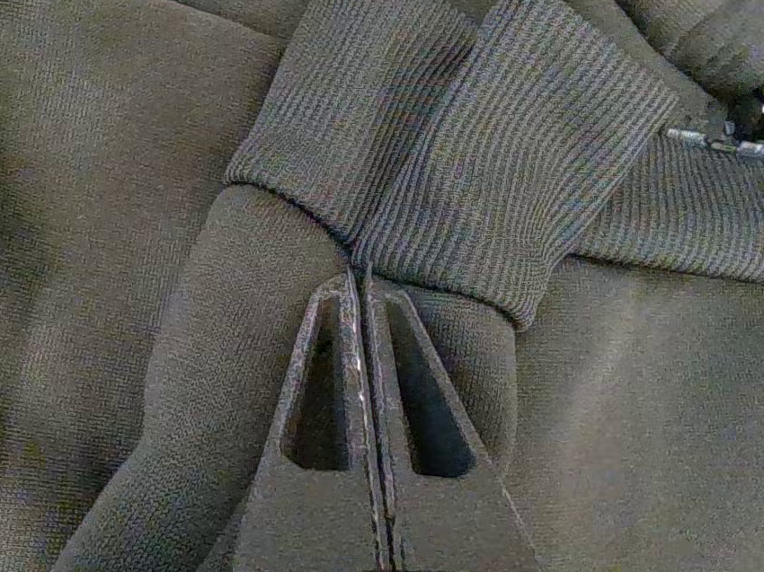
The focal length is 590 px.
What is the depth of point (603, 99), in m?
0.123
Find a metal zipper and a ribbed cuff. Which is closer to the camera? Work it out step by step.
Metal zipper: at (717, 142), depth: about 15.9 cm
Ribbed cuff: at (448, 142), depth: about 12.1 cm
Comparison: 12.1 < 15.9
Closer to the camera: ribbed cuff
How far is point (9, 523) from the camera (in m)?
0.114
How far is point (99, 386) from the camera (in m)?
0.128
